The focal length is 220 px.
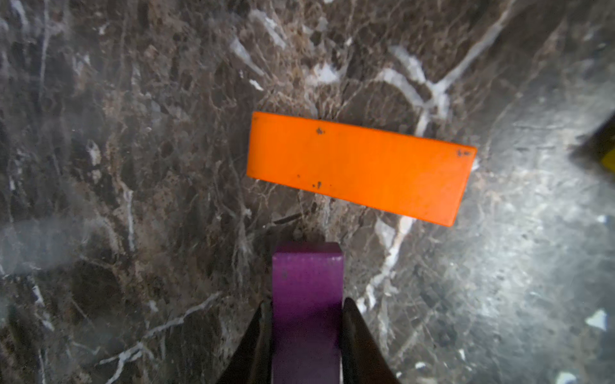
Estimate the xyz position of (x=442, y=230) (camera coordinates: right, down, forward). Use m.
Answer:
(0.062, 0.018, 0.095)

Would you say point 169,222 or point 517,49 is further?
point 169,222

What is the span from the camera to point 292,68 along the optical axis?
103 millimetres

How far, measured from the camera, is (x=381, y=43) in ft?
0.296

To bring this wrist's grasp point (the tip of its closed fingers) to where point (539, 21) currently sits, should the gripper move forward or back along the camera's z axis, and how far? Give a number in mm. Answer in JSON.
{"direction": "back", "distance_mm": 19}

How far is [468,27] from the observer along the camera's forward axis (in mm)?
82

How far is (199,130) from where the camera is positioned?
0.123 meters

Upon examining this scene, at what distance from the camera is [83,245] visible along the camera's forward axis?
0.552ft

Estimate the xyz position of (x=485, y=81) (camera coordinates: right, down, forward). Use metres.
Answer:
(0.071, -0.038, 0.083)

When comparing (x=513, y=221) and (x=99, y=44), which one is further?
(x=99, y=44)

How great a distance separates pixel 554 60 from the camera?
0.076m

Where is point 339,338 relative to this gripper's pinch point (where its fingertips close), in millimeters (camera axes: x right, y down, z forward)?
(15, 6, -10)

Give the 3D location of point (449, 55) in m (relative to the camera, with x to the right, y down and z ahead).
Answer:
(0.058, -0.048, 0.085)

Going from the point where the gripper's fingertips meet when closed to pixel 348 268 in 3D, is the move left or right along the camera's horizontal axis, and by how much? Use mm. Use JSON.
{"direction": "right", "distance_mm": 24}

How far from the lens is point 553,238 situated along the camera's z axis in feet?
0.276

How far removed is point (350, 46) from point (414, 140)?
0.048 metres

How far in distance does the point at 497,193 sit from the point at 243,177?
4.58 inches

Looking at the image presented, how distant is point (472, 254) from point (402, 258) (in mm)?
28

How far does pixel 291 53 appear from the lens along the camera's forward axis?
102mm

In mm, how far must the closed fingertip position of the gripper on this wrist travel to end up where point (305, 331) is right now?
10

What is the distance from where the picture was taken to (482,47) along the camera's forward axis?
81mm

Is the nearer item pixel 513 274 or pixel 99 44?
pixel 513 274

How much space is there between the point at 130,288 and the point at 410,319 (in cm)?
19.0

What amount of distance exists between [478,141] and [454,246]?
0.042 metres

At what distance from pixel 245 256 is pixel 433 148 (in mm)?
107
